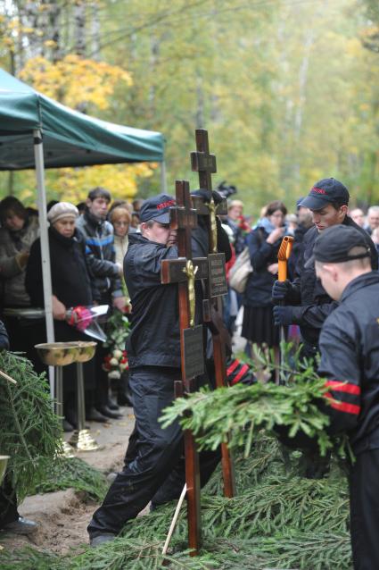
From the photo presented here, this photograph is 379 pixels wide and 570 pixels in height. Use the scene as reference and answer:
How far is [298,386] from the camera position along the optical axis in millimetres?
3330

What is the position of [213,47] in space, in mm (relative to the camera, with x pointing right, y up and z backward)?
(698, 6862, -24797)

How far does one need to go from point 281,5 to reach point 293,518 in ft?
68.9

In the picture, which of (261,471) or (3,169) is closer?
(261,471)

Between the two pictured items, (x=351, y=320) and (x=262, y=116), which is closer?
(x=351, y=320)

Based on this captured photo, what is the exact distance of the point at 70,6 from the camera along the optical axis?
1692cm

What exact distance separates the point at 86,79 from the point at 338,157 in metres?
35.6

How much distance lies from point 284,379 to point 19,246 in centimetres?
562

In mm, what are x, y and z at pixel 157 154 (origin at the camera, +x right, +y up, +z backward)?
(-376, 1530, -10023)

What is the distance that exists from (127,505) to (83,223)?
4.48 metres

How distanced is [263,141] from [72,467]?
30236mm

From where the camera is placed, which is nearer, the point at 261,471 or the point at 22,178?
the point at 261,471

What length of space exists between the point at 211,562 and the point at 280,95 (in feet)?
123

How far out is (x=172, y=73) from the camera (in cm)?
2353

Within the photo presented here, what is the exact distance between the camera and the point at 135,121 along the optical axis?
78.3 feet

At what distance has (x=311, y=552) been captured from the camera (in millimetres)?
4547

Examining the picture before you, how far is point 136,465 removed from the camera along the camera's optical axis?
196 inches

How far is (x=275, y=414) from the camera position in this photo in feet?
10.6

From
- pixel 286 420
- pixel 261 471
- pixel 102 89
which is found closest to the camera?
pixel 286 420

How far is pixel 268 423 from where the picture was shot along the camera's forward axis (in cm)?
324

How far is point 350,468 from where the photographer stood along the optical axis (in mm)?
3557

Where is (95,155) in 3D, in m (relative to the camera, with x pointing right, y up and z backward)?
(-1.15, 1.59, -10.49)

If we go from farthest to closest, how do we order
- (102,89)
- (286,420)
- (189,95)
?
(189,95)
(102,89)
(286,420)
